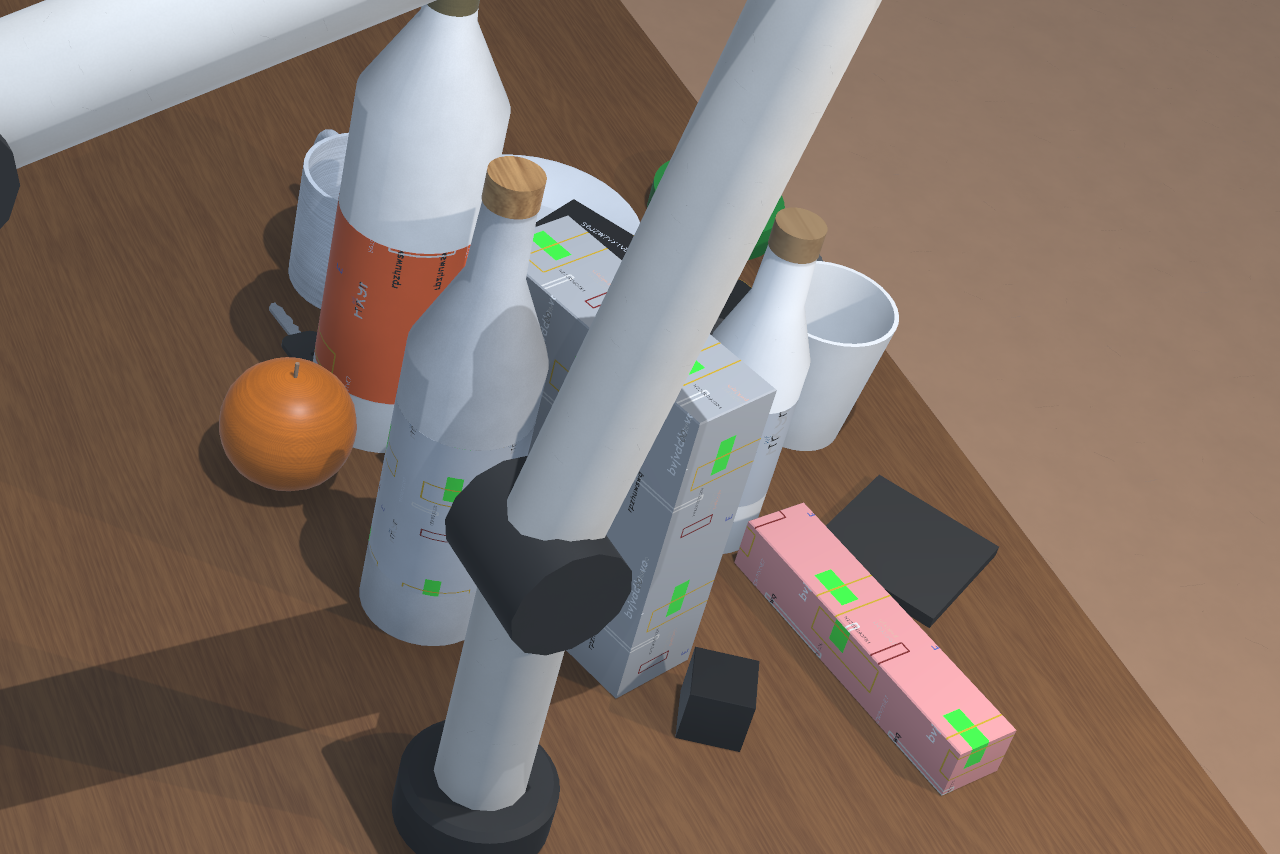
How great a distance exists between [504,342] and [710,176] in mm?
249

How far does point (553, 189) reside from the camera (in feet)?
5.36

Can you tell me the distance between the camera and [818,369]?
1431mm

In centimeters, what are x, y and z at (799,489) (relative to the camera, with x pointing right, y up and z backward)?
(10.2, -4.0, -145.9)

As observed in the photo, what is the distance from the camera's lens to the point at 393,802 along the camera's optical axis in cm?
118.3

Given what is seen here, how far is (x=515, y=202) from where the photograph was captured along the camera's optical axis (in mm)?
1116

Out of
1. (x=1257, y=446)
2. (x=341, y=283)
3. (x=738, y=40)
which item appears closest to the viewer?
(x=738, y=40)

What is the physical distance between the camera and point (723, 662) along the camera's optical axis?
127.3 cm

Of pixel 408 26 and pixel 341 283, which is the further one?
pixel 341 283

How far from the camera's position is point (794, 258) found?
1.27 meters

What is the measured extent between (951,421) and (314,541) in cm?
153.2

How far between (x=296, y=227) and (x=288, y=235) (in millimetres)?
61

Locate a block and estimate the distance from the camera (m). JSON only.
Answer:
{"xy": [717, 699], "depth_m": 1.251}

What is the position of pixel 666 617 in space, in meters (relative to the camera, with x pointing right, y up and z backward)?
(0.015, -0.106, -1.266)

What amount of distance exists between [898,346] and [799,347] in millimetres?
1553

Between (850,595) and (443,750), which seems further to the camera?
(850,595)

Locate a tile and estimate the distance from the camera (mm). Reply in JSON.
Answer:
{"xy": [911, 548], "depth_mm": 1426}

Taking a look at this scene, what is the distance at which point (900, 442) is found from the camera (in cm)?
151.8

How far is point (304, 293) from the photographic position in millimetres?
1495
